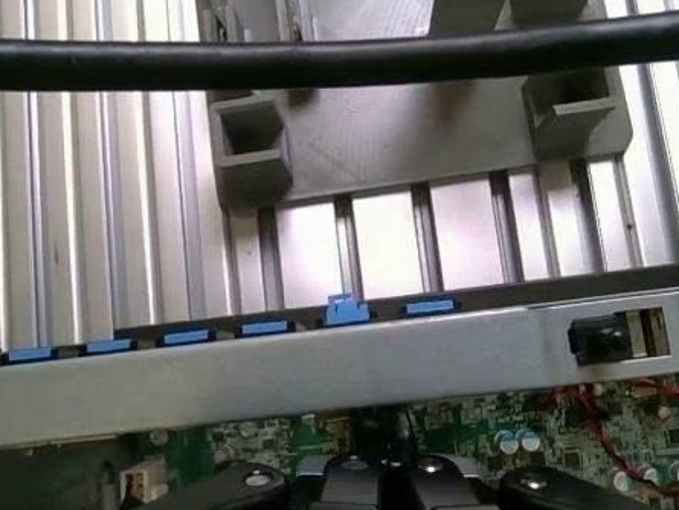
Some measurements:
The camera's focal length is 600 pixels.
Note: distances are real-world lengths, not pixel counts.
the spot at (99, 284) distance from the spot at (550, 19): 10.4 inches
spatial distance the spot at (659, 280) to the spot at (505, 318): 7.3 inches
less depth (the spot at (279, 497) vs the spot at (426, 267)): The spot at (279, 497)
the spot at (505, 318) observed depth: 4.8 inches
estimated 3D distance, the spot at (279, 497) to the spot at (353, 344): 1.3 inches
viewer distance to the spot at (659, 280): 10.6 inches
